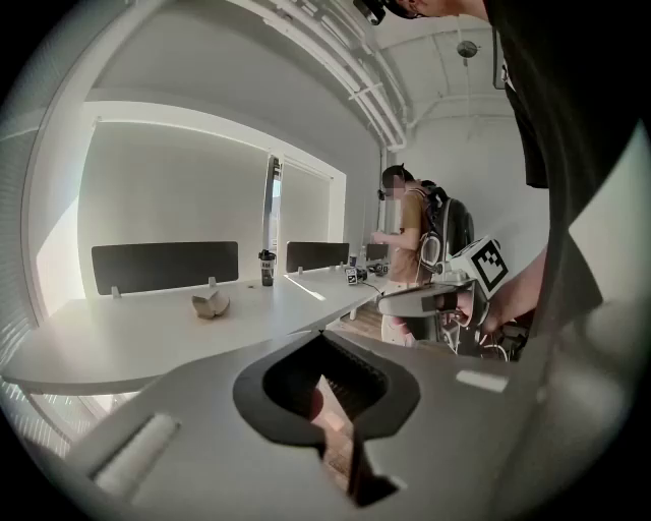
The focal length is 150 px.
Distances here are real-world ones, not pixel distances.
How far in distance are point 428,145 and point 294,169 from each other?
2634mm

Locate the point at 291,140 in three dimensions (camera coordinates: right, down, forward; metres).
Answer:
(-0.272, -0.974, 1.081)

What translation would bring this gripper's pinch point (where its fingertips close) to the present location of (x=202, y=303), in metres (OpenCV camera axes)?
(-0.526, 0.142, 0.434)

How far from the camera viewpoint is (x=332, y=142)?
1475 mm

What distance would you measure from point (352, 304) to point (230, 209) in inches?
39.93

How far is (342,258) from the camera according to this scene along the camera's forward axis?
1.631m

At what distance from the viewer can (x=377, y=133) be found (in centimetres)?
220.2

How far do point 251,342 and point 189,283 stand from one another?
594 mm

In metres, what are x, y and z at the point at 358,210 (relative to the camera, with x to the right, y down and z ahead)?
(0.464, -0.651, 2.001)

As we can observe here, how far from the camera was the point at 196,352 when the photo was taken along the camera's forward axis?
30.0cm

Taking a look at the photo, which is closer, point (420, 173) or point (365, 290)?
point (365, 290)

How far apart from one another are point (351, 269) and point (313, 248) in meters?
0.405

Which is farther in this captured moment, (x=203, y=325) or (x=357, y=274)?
(x=357, y=274)

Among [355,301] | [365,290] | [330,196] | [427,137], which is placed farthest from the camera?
[427,137]

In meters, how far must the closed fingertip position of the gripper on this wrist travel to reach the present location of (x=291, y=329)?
0.438

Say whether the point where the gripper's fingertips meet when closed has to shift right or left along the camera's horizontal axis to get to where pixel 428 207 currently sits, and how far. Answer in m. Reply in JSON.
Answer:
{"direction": "right", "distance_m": 0.587}

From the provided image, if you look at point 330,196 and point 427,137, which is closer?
point 330,196

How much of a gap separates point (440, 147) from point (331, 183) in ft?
7.461

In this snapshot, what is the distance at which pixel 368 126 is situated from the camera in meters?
2.073

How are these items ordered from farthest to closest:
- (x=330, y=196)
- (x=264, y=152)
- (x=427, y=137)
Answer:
1. (x=427, y=137)
2. (x=330, y=196)
3. (x=264, y=152)

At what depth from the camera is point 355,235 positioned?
1986 mm

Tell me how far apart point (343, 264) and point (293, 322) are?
1.186 metres

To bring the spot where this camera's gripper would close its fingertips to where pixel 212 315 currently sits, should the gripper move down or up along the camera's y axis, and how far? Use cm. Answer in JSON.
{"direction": "down", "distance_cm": 15.9}

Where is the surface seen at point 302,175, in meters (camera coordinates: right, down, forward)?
(-0.222, -0.851, 1.463)

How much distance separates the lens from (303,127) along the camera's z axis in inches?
45.70

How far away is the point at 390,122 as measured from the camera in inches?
78.34

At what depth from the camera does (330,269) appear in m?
1.502
